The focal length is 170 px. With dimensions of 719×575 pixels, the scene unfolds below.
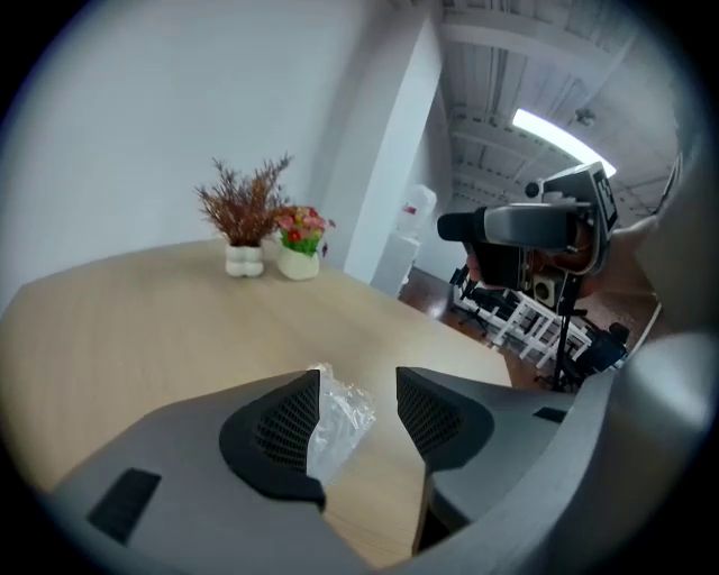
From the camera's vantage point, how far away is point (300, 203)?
33.17 inches

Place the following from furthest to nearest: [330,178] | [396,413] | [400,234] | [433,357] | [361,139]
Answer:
[400,234] → [330,178] → [361,139] → [433,357] → [396,413]

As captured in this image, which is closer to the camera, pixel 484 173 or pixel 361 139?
pixel 361 139

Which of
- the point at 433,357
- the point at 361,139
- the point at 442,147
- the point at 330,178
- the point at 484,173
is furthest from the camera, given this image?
the point at 484,173

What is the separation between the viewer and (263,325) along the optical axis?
0.279m

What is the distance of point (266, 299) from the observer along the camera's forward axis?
34.4 cm

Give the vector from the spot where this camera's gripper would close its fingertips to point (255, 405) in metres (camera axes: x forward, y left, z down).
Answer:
(-0.058, 0.048, -0.006)

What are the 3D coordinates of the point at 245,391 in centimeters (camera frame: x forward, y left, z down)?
(6.0, 5.0, 4.8)

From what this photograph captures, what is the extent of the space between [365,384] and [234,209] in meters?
0.422

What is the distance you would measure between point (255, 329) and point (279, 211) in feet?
0.873

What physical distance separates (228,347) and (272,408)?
0.233 metres

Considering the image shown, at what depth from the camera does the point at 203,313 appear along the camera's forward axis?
246 millimetres

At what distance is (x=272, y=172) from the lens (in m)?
0.311

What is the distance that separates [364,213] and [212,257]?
759mm

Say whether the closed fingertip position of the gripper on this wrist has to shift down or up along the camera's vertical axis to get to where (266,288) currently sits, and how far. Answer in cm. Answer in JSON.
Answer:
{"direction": "up", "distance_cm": 4.5}

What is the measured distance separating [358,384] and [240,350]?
185 mm

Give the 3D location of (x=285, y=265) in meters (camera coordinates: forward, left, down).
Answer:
(0.439, 0.194, -0.051)

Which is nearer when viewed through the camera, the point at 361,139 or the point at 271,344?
the point at 271,344

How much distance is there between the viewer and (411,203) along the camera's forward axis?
1.418 m

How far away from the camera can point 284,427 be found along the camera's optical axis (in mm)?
59

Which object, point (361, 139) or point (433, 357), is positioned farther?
point (361, 139)

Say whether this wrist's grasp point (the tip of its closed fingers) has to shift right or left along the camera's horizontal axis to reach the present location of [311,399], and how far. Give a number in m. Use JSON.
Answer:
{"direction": "left", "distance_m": 0.035}

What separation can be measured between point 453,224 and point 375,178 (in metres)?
0.868

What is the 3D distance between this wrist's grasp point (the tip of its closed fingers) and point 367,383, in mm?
160

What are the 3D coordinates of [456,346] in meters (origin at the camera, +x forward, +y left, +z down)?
(0.374, -0.246, 0.155)

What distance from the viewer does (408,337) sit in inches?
14.28

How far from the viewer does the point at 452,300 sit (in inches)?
129.42
